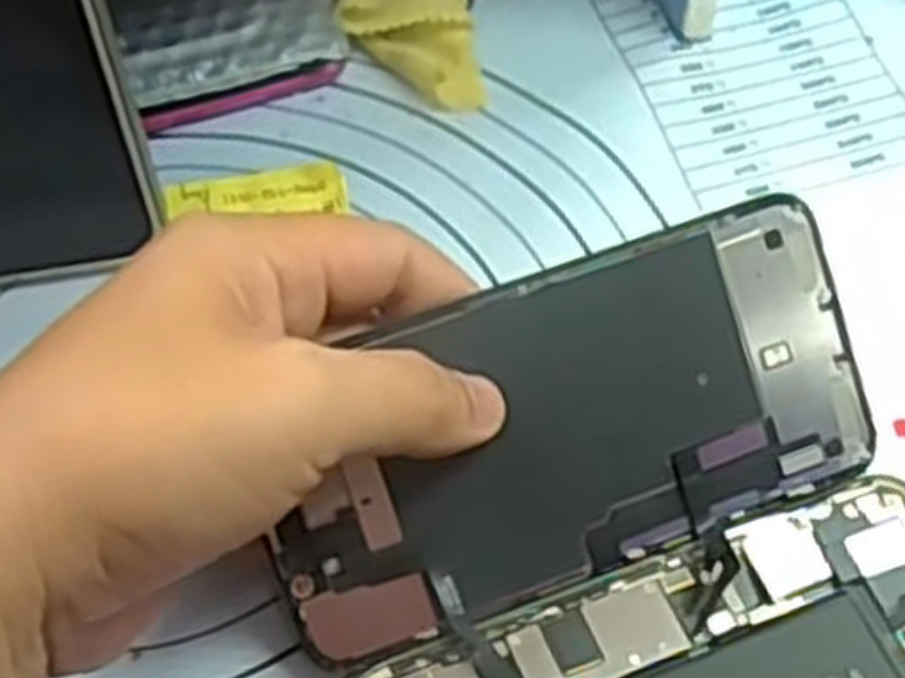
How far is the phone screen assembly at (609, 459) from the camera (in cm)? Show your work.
Endpoints: (270, 538), (846, 329)
Actual size ≈ 14.1 cm
Apparent size = √((846 − 270)² + (538 − 329)²) = 613 px
Focal length ≈ 1310 px
Distance = focal length × actual size ÷ apparent size = 1310 × 14.1 ÷ 613 = 30.1 cm
